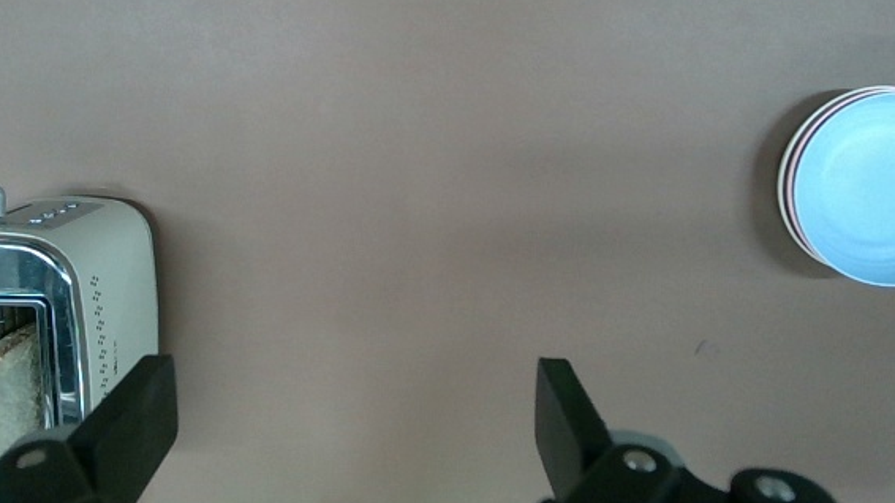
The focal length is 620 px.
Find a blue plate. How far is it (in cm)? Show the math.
Position in the image: (851, 185)
Opposite edges: (844, 108), (844, 272)
Size in the image = 272 - 108 = 164 px
Actual size ≈ 17.0 cm
Distance from the camera = focal length * actual size / size in the image = 620 * 17.0 / 164 = 64.3 cm
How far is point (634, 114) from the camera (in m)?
0.644
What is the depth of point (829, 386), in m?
0.689
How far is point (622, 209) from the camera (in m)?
0.658
